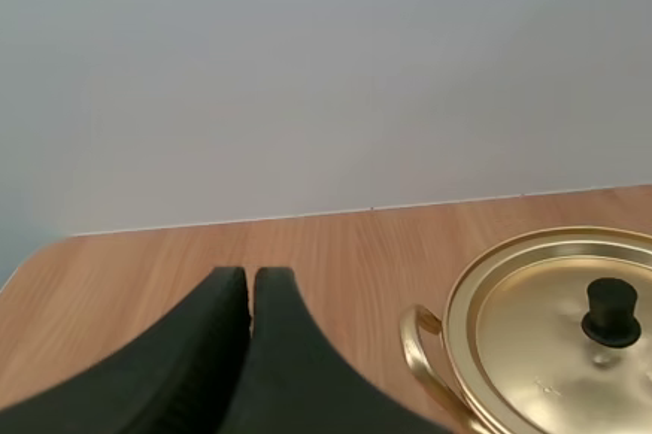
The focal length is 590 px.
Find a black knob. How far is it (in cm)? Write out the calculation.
Position in the image: (610, 325)
Opposite edges: (611, 278), (611, 346)
Apparent size = 346 − 278 = 68 px
Physical size ≈ 3.3 cm
Distance = focal length × physical size / apparent size = 590 × 3.3 / 68 = 28.6 cm
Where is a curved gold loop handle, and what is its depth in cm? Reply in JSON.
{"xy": [418, 318], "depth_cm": 31.7}
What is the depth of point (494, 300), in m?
0.321
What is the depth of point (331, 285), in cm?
46.0
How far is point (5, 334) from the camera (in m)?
0.471
